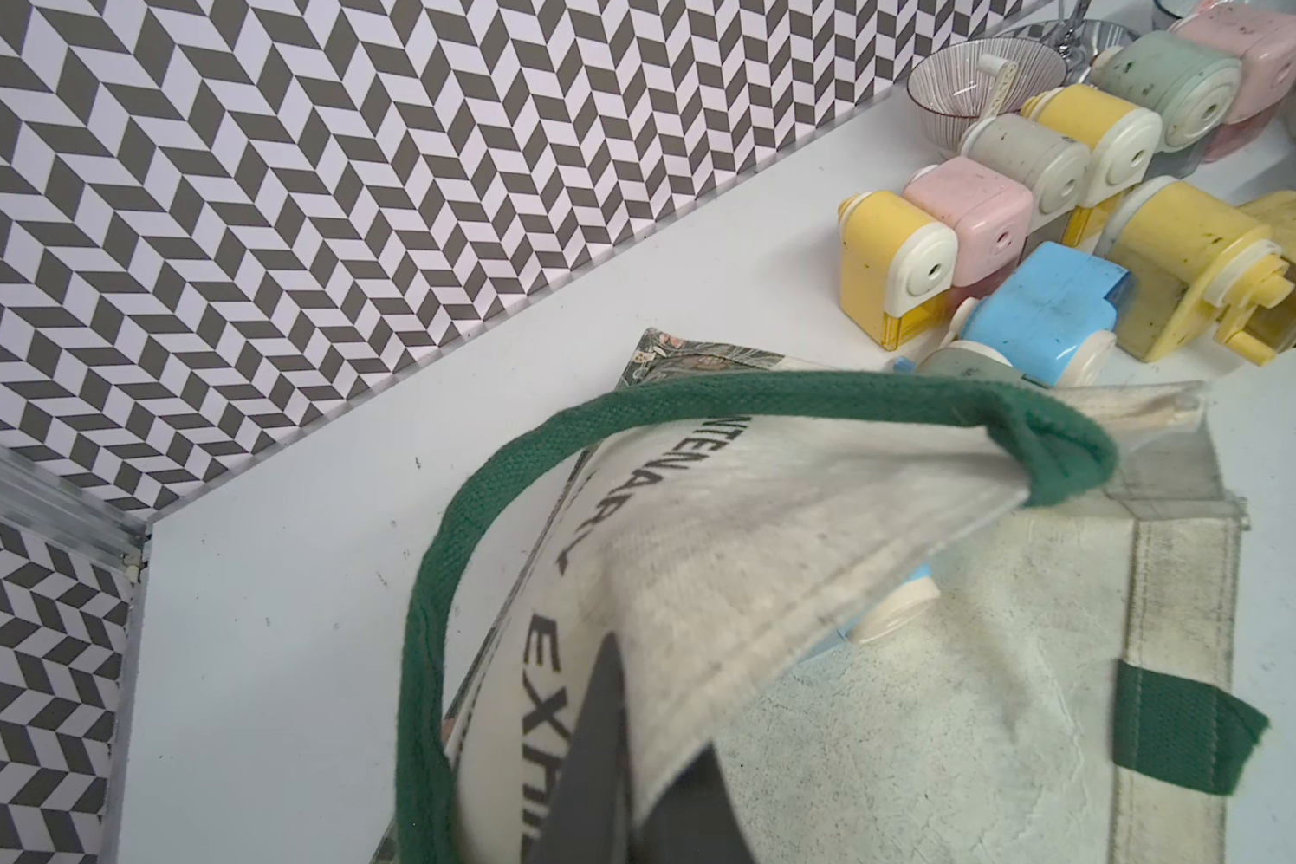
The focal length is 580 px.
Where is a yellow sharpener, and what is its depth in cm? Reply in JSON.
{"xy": [1204, 263], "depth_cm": 32.8}
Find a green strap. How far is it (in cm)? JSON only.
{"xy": [1187, 732], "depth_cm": 26.4}
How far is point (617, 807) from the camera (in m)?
0.062
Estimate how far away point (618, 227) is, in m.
0.621
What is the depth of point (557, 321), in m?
0.603
